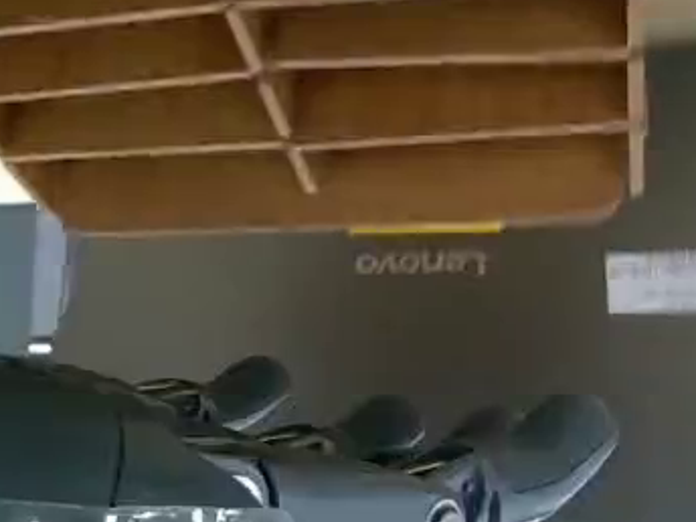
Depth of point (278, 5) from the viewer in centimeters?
about 21.7 cm
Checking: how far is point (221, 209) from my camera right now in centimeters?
about 29.4 cm
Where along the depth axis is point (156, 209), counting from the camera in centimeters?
about 30.2 cm
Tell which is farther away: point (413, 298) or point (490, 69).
point (413, 298)
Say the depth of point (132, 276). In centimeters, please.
about 45.5 cm
